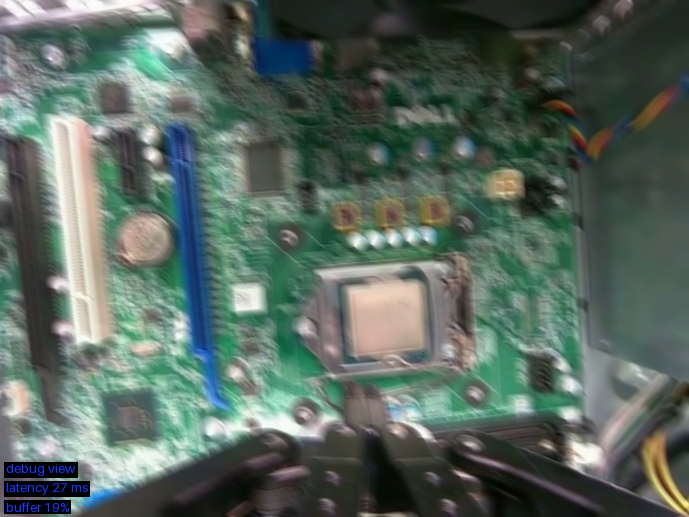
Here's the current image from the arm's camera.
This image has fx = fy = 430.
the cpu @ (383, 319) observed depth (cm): 17.7
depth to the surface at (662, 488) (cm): 16.6
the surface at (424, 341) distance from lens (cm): 17.9
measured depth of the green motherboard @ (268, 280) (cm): 17.8
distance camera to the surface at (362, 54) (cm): 16.5
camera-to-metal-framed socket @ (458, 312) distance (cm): 18.4
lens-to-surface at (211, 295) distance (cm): 17.6
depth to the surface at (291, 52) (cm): 16.8
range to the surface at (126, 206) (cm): 17.1
